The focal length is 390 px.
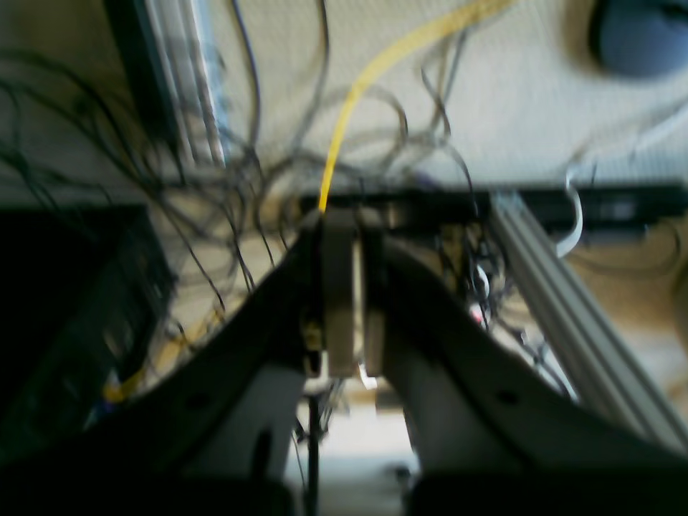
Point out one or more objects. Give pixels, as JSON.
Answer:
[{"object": "yellow cable", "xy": [378, 62]}]

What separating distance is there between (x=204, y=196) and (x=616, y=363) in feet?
2.115

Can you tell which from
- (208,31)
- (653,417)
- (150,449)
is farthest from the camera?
(208,31)

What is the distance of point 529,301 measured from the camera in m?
0.547

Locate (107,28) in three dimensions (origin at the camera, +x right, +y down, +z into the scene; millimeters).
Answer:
(-310, -302, 520)

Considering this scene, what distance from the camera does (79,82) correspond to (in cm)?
56.1

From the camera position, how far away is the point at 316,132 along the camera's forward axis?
0.632 meters

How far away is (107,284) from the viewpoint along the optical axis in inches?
23.61

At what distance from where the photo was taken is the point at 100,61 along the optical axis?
546 millimetres

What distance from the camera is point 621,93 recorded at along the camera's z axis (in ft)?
2.026

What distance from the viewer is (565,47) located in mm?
569

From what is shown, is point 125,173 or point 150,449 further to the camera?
point 125,173

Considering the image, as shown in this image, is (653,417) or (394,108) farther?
(394,108)

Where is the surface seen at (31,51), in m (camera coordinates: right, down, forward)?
(-0.419, -0.278, 0.532)

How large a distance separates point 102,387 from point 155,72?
450 millimetres

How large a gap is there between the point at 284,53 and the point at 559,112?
44.5 cm

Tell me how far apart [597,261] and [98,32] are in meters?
0.963

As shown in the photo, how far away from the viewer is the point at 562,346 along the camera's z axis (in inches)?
18.41
